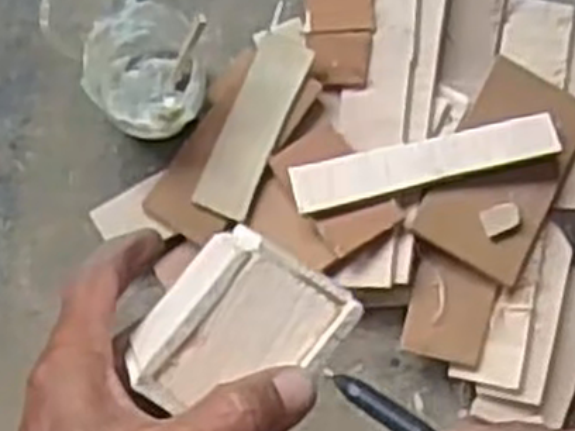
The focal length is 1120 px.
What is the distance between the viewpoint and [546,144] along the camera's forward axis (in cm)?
58.6

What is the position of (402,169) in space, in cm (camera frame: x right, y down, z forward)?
(6.0, -2.4, 58.6)

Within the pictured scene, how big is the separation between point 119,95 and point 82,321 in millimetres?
273

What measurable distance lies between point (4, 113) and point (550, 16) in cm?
31.3

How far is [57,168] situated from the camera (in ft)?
2.084

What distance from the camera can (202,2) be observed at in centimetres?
64.7

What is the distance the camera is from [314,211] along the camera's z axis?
586mm

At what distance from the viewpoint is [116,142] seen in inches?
25.14

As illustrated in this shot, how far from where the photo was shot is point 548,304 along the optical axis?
1.946 ft

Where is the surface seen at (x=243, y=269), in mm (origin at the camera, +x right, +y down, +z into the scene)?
(-14, 17, 361)

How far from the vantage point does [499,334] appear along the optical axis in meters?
0.591

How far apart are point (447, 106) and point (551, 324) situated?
0.420 feet

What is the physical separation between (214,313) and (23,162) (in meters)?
0.310

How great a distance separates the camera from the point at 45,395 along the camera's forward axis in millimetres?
360

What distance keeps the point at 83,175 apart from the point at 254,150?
103mm

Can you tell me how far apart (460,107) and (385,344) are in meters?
0.134

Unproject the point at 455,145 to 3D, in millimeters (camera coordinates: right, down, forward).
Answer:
(88, -36, 588)

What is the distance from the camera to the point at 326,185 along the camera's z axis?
1.927 ft
